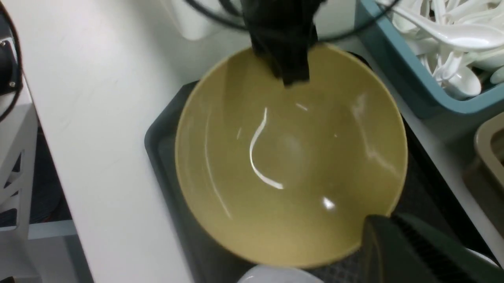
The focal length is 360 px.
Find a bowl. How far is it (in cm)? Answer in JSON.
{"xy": [291, 157], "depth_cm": 36.3}
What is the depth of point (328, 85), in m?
0.337
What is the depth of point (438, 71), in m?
0.403
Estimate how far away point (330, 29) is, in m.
0.498
